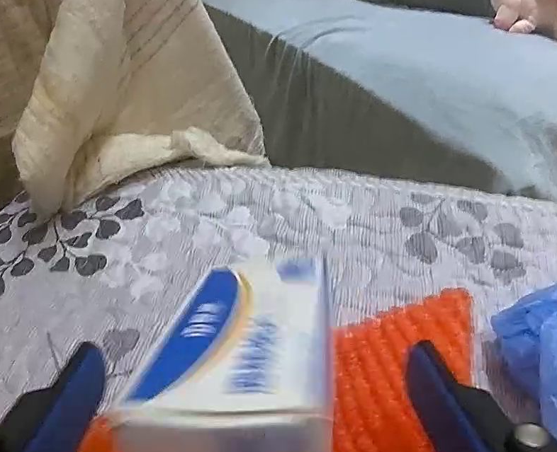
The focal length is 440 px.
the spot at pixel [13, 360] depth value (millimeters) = 207
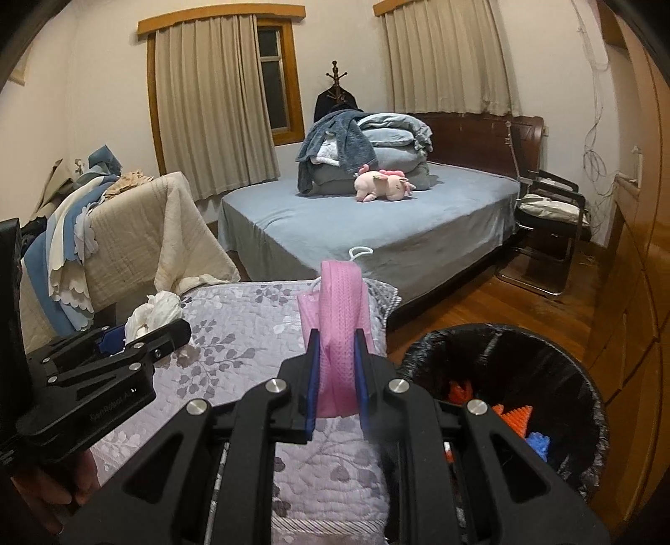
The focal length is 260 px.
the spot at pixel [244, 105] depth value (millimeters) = 2045
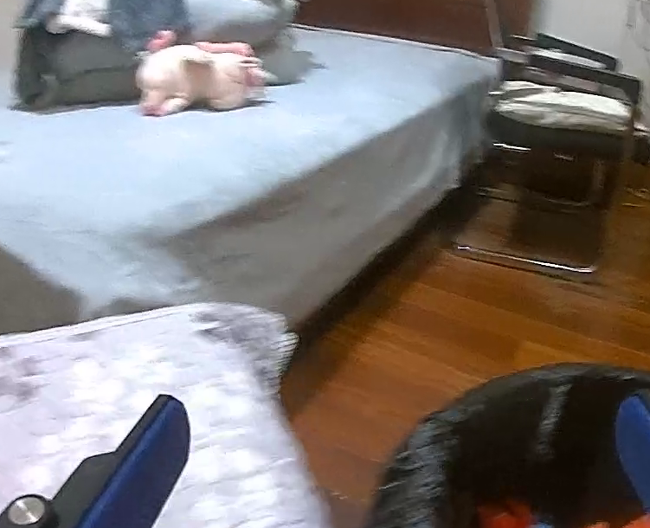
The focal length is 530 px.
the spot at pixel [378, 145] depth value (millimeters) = 1166
